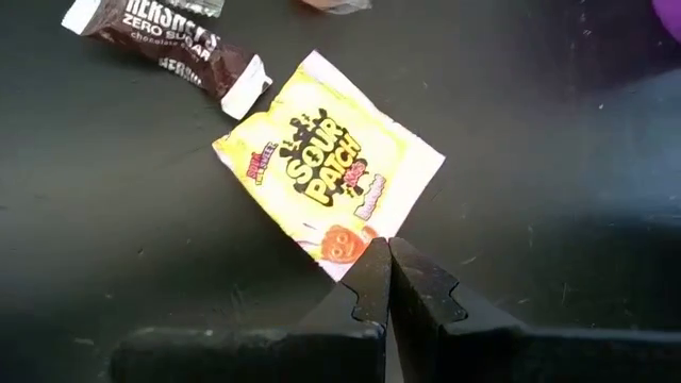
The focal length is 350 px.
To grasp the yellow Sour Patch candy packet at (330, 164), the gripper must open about 8 cm.
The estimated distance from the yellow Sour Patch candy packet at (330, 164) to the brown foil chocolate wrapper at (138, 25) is 9 cm.
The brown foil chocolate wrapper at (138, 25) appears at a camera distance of 13 cm.
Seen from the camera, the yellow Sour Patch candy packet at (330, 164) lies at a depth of 15 cm.
